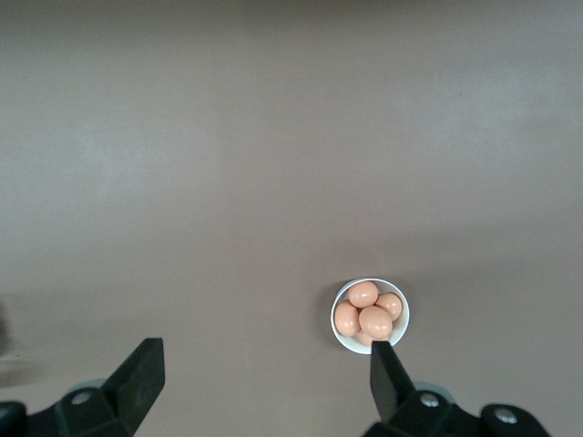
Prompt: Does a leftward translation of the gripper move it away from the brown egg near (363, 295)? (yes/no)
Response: yes

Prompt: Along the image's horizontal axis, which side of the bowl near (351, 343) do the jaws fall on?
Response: left

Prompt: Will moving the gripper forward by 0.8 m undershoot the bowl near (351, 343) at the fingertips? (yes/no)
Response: no

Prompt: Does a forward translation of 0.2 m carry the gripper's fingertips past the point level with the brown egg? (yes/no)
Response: no

